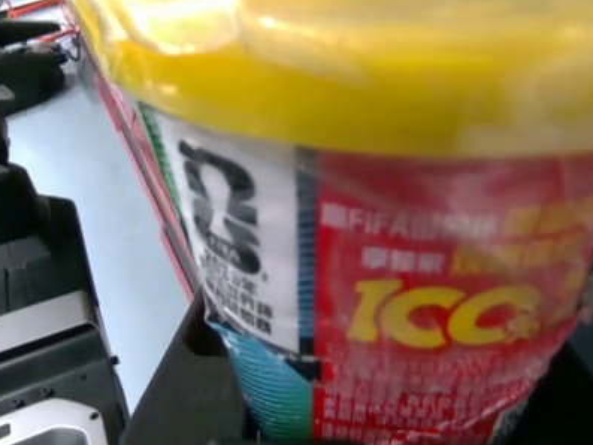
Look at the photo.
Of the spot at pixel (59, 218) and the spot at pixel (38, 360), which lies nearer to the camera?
The spot at pixel (38, 360)
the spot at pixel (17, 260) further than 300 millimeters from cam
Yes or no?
Yes
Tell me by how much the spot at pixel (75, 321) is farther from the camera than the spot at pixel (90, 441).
86 millimeters
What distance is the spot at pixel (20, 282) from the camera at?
538 millimeters
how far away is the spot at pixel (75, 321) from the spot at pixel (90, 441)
129 millimeters
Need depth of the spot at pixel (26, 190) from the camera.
573 millimeters
